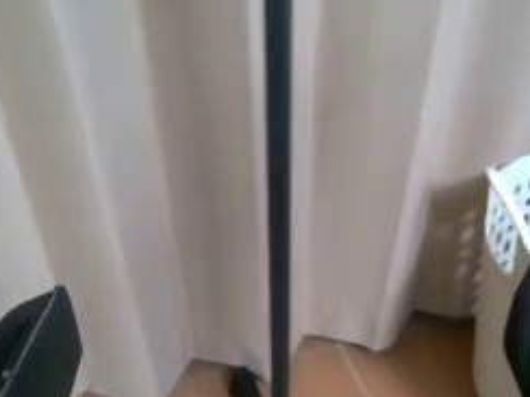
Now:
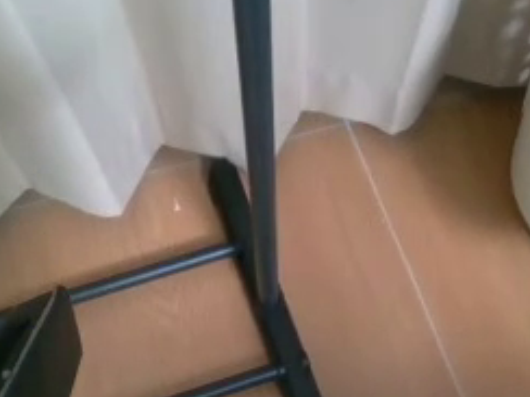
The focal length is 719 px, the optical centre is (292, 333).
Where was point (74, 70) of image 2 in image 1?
[142, 283]
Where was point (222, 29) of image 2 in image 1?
[248, 258]
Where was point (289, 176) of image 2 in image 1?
[295, 383]
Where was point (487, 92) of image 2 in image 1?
[449, 323]
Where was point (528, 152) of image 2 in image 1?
[482, 353]
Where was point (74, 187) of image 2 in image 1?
[126, 381]
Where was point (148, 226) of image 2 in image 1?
out of view
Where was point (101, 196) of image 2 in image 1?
[146, 388]
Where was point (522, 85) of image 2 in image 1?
[473, 315]
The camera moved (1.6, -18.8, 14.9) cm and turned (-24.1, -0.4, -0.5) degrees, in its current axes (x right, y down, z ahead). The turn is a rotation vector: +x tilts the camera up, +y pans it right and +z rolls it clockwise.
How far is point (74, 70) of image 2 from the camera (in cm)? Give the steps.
In image 1: (142, 283)
Lens distortion: small
Corrected for the turn = (142, 283) rotated by (24.1, 0.4, 0.5) degrees = (130, -52)
Disparity in y = -52 − 70 = -122 px
Pixels from centre = -52 − 333 = -385 px
Depth = (focal length × move down − pixels from centre × move ahead) / disparity = (719 × (-18.8) − (-385) × 14.9) / (-122) = (-13517.2 − (-5736.5)) / (-122) = -7780.7 / (-122) = 63.8 cm
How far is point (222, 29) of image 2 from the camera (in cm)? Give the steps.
In image 1: (248, 258)
Lens distortion: small
Corrected for the turn = (248, 258) rotated by (24.1, 0.4, 0.5) degrees = (249, -83)
Disparity in y = -83 − 29 = -112 px
Pixels from centre = -83 − 333 = -416 px
Depth = (focal length × move down − pixels from centre × move ahead) / disparity = (719 × (-18.8) − (-416) × 14.9) / (-112) = (-13517.2 − (-6198.4)) / (-112) = -7318.8 / (-112) = 65.3 cm
